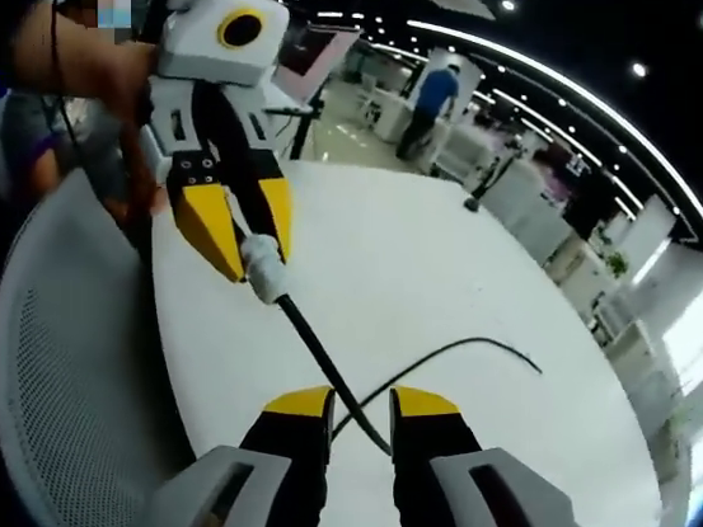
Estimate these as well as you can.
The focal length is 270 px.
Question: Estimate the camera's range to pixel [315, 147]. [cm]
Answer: About 277.9 cm.

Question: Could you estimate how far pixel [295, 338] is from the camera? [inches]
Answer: Pixel [295, 338] sits about 12.9 in away.

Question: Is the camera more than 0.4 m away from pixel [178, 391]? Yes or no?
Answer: no

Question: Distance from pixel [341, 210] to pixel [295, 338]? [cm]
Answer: Around 33.6 cm.

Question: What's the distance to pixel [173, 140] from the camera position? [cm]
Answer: Estimated at 10.8 cm.

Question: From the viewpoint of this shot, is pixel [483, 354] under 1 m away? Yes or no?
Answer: yes

